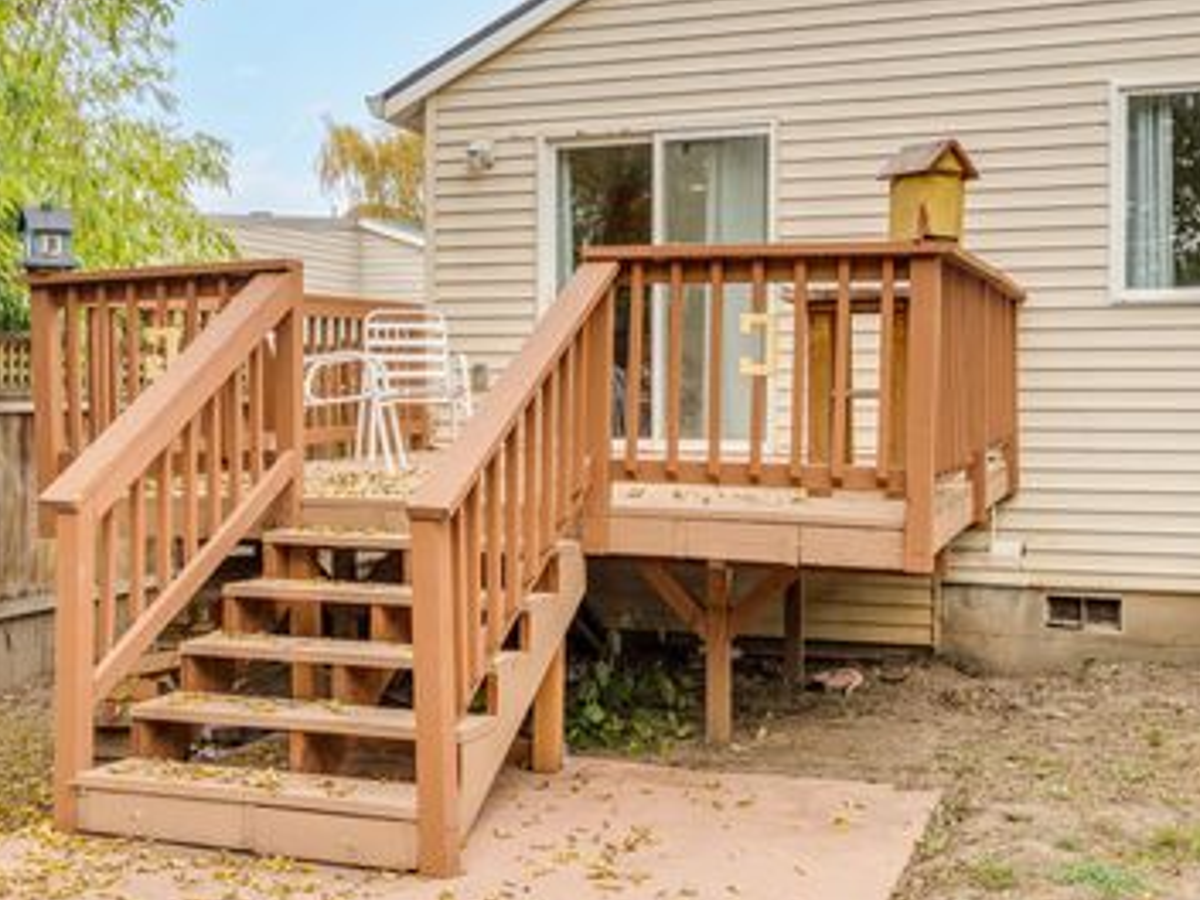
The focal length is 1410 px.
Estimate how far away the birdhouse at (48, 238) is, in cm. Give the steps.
Endpoints: (48, 204), (48, 271)
Real span ≈ 27.0 cm
Span in pixels = 271 - 204 = 67 px
Depth = focal length * real span / span in pixels = 1410 * 27.0 / 67 = 568.2 cm
